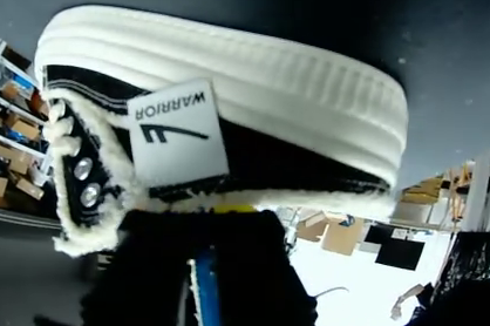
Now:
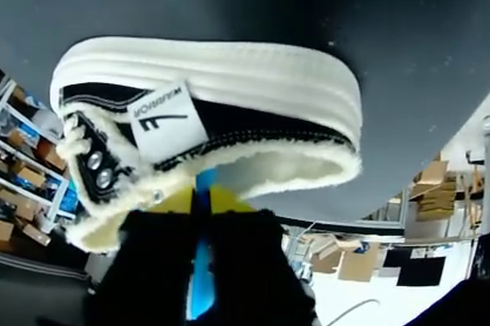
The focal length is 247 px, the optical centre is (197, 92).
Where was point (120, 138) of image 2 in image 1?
[114, 147]
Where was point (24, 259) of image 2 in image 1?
[17, 214]
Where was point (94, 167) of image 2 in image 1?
[81, 177]
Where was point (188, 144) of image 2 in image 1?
[201, 174]
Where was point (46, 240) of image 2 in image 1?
[39, 194]
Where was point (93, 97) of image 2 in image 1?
[82, 87]
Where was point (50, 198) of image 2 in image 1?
[44, 151]
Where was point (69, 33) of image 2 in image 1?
[55, 1]
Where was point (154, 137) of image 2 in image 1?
[157, 154]
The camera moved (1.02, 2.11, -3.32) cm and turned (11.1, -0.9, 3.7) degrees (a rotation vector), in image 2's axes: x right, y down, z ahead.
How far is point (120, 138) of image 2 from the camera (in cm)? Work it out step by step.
Match in image 1: (114, 147)
Lens distortion: too large to triangulate
Depth ≈ 13.0 cm
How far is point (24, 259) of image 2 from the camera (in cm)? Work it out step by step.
Match in image 1: (17, 214)
Lens distortion: too large to triangulate
Depth ≈ 235.4 cm
